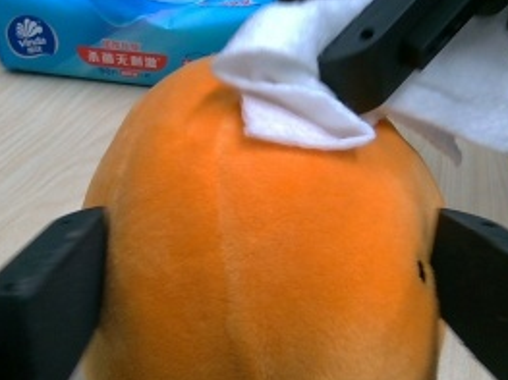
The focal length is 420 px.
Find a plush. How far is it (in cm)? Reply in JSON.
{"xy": [267, 334], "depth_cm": 6.9}
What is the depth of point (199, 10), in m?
0.275
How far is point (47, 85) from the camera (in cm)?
29.8
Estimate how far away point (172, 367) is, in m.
0.073
